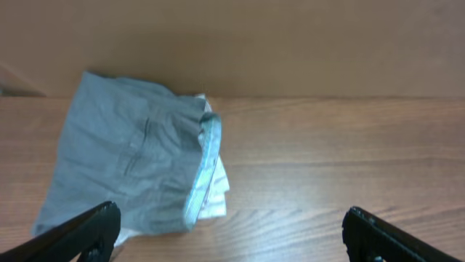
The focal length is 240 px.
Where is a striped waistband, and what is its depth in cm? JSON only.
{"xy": [207, 160], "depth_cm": 40.7}
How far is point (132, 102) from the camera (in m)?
0.409
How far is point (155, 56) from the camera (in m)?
0.413
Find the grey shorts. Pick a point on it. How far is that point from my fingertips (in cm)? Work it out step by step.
Where the fingertips would meet: pixel (230, 215), depth ≈ 9.5 cm
Grey shorts: pixel (131, 160), depth ≈ 38.7 cm
Forward = object depth - fingertip depth = 38.7 - 9.5 = 29.2 cm
Right of the fingertips ≈ -16.7 cm
Down from the fingertips ≈ 1.4 cm
Total distance = √(forward² + right² + down²) = √(29.2² + (-16.7)² + 1.4²) = 33.7 cm
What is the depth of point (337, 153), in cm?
49.8
